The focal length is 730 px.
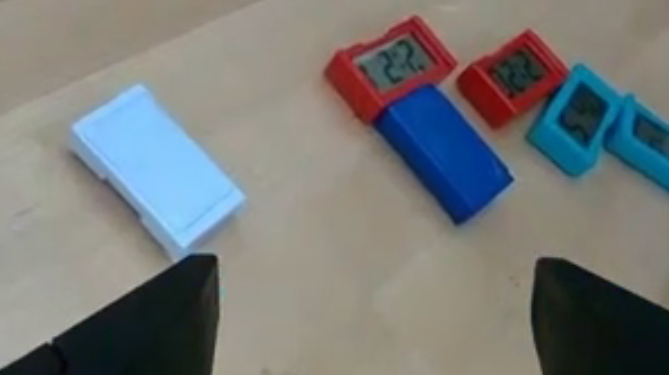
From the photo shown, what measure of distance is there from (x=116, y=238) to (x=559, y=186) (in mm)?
231

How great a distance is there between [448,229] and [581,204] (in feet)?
0.298

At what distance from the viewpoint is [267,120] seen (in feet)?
1.067

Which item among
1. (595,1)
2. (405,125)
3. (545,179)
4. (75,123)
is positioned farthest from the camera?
(595,1)

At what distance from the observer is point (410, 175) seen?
1.134ft

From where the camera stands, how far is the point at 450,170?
13.25 inches

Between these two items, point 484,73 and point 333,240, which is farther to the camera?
point 484,73

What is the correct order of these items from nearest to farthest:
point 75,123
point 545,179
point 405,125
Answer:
point 75,123 < point 405,125 < point 545,179

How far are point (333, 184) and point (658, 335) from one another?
247 mm

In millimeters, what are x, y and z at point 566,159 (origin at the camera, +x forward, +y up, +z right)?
(386, 15, 120)

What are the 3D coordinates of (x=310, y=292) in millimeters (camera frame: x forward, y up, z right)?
(295, -42, -10)

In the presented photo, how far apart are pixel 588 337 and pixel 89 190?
8.73 inches

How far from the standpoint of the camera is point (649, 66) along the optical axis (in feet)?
1.577

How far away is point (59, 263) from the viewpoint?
256mm

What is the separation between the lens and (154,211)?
266mm

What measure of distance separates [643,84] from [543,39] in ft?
0.252

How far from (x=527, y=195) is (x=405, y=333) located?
0.368 ft

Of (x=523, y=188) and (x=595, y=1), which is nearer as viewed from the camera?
(x=523, y=188)

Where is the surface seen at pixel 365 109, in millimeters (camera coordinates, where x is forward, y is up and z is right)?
(344, 37, 14)

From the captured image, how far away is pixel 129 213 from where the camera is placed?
27.7cm

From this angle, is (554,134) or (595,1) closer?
(554,134)

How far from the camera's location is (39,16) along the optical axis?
299 mm

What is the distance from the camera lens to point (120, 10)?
0.318m
